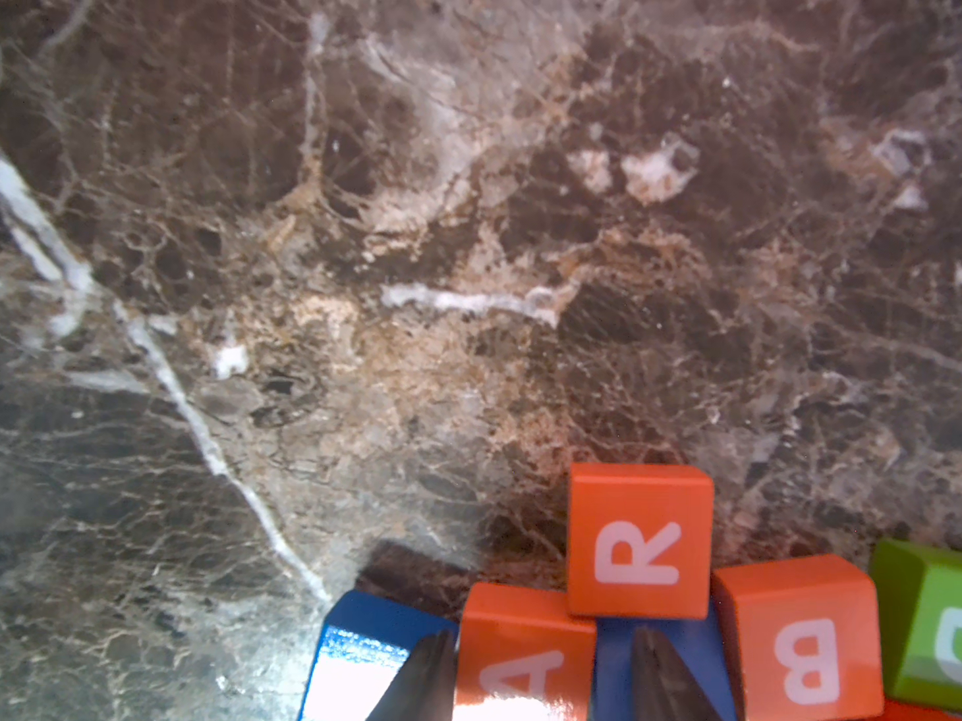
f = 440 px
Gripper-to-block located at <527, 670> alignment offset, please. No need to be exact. Just 2 millimeters to the left and 2 millimeters down.
